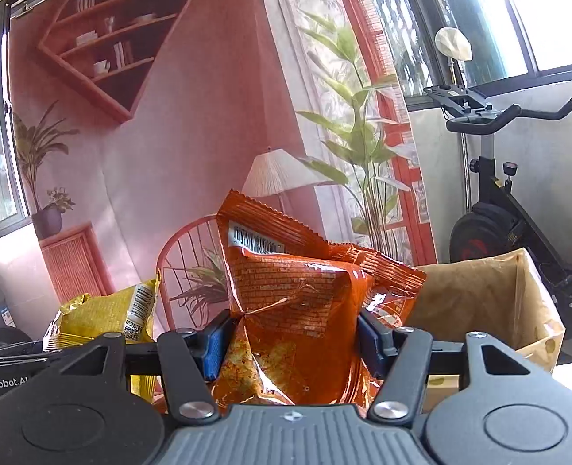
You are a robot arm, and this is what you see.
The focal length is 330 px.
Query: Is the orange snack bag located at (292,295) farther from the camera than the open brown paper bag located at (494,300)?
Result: No.
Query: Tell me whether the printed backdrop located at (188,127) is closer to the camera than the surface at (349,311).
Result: No.
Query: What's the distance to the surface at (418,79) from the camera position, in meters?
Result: 1.477 meters.
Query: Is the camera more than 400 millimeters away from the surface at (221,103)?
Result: Yes.
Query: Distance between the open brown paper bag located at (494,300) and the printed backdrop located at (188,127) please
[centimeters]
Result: 81.2 centimeters.
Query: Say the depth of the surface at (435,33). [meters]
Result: 1.374 meters.
